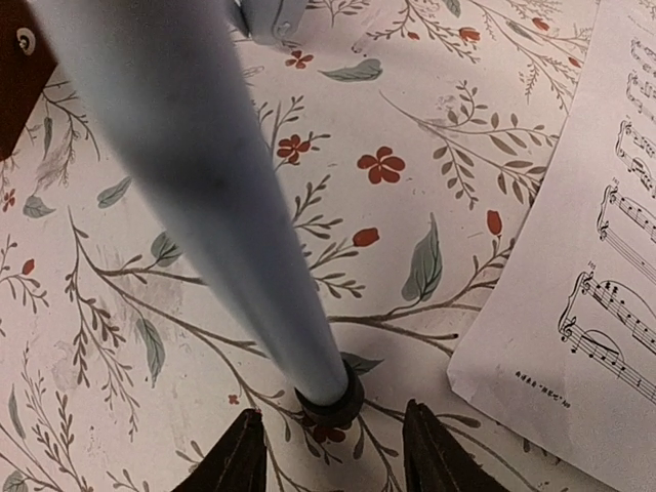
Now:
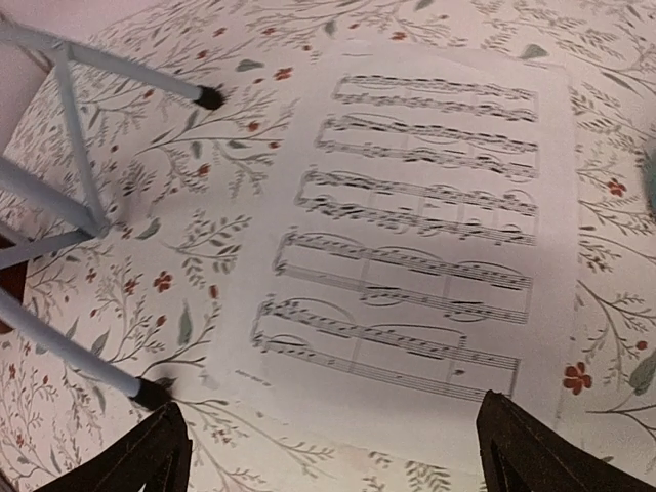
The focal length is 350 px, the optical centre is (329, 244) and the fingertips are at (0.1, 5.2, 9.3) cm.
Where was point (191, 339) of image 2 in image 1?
[434, 294]
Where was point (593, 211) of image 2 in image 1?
out of view
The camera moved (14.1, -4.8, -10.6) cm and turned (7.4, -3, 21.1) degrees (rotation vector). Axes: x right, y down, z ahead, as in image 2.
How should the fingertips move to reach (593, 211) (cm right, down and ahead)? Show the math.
Same point in image 1: out of view, so can't triangulate
Depth by eye ≈ 17.6 cm
Right of the camera ≈ 16.6 cm
Down from the camera ≈ -2.0 cm
Offset = (right, down, depth) - fingertips = (16.6, -2.0, 17.6) - (0.1, 5.2, 9.3) = (16.5, -7.2, 8.3) cm
Is that point where the fingertips would close? no
